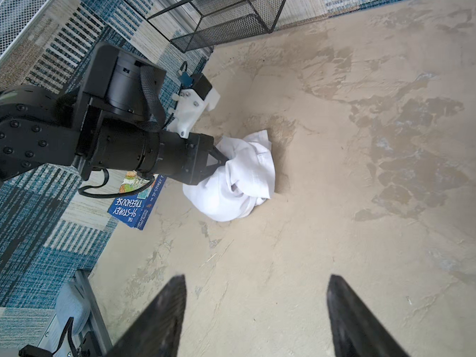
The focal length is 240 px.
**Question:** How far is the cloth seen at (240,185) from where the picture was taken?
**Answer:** 0.364 m

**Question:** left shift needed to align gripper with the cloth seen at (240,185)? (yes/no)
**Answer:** yes

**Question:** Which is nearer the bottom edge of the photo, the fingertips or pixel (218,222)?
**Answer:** the fingertips

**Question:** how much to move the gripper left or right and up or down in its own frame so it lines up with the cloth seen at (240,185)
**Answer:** left 0.021 m, then down 0.115 m

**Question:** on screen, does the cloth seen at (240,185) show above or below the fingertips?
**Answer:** above

